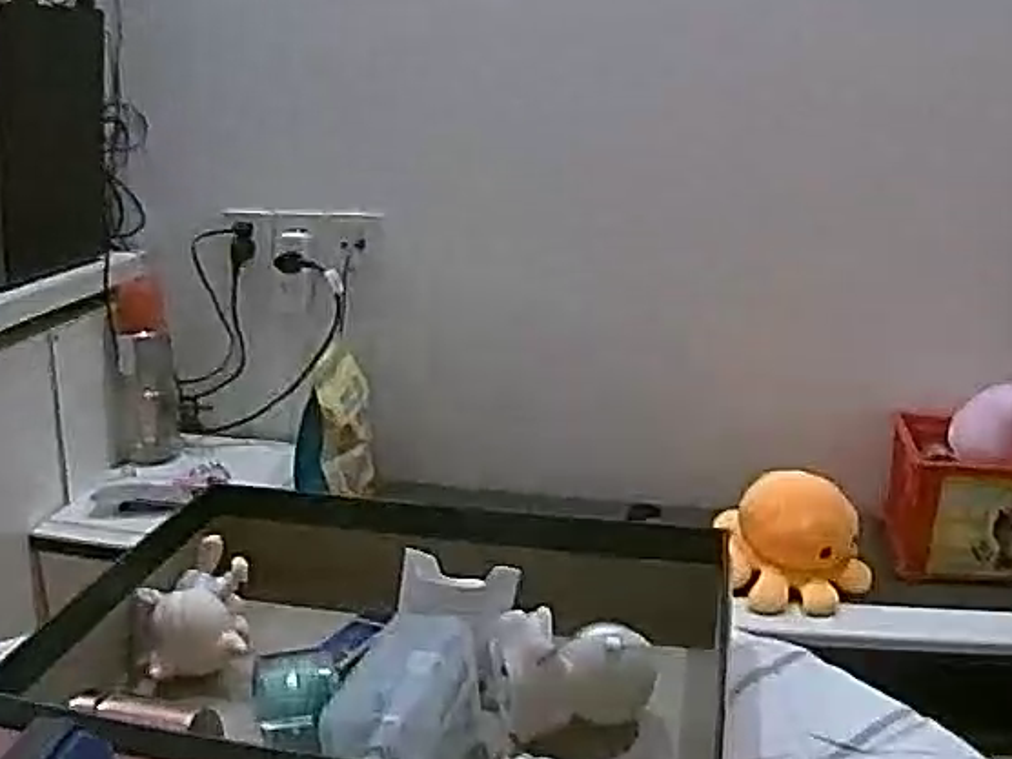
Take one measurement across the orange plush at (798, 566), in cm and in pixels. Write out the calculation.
Real span ≈ 17.7 cm
Endpoints: (775, 471), (812, 619)
Span in pixels = √((812 - 775)² + (619 - 471)²) = 153 px
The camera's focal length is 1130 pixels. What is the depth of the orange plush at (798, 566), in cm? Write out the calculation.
Distance from the camera = focal length × real span / span in pixels = 1130 × 17.7 / 153 = 130.7 cm
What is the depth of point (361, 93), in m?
1.47
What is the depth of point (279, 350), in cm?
157.5
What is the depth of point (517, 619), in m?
0.46
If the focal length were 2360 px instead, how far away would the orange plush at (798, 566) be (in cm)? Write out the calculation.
Distance from the camera = focal length × real span / span in pixels = 2360 × 17.7 / 153 = 273.0 cm
